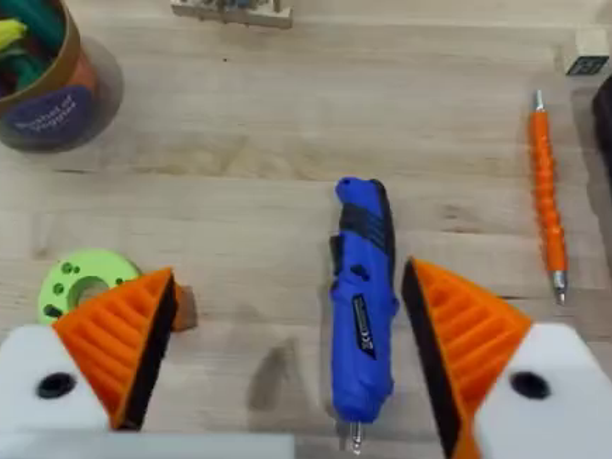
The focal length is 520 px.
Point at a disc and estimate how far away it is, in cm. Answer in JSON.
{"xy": [82, 280], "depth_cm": 44.8}
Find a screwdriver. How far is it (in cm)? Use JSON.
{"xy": [360, 289], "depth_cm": 41.2}
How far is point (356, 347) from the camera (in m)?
0.39
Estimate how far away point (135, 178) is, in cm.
49.5
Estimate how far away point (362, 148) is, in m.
0.50
